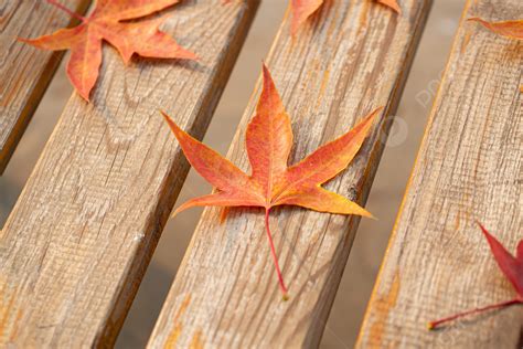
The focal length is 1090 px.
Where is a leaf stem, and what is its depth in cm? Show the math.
Pixel: (275, 256)
Endpoints: (265, 209), (286, 299)
Size in the image = sqrt((286 - 265)^2 + (299 - 209)^2) = 92 px
True size: about 3.7 cm
Distance = focal length * true size / size in the image = 1090 * 3.7 / 92 = 43.8 cm
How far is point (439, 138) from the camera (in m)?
0.47
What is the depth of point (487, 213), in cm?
45.0
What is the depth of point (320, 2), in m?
0.51
